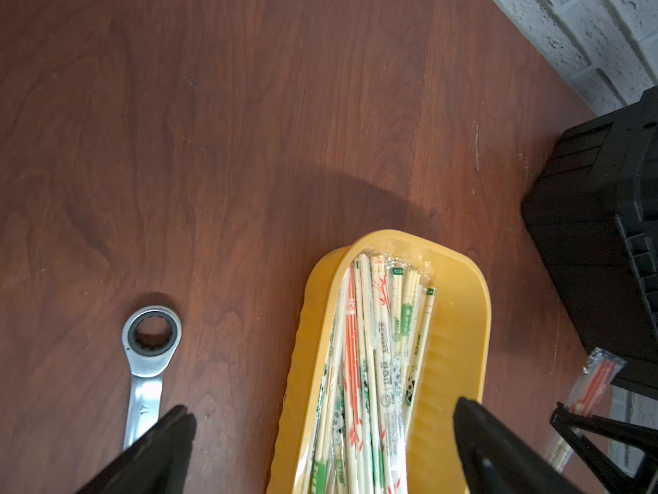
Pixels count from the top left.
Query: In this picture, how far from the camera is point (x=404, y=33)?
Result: approx. 28.5 cm
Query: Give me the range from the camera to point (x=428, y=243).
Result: approx. 20.4 cm
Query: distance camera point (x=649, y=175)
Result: approx. 27.0 cm
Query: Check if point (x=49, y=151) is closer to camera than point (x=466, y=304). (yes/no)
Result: yes
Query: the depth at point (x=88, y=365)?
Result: approx. 16.1 cm
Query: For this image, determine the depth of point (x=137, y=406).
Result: approx. 16.8 cm
